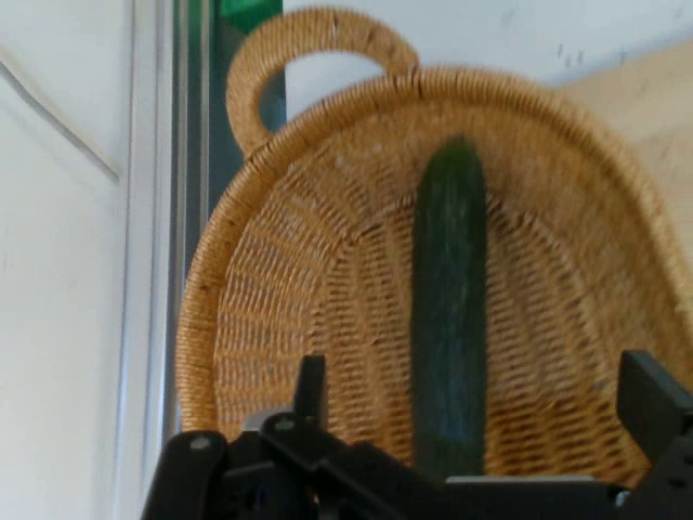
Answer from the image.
At which pixel can you see the oval woven wicker basket, and how far away, in m? (x=293, y=324), 0.397 m
Pixel (x=591, y=259) from pixel (x=168, y=328), distance? 0.329 m.
Point to the long dark green cucumber. (x=450, y=314)
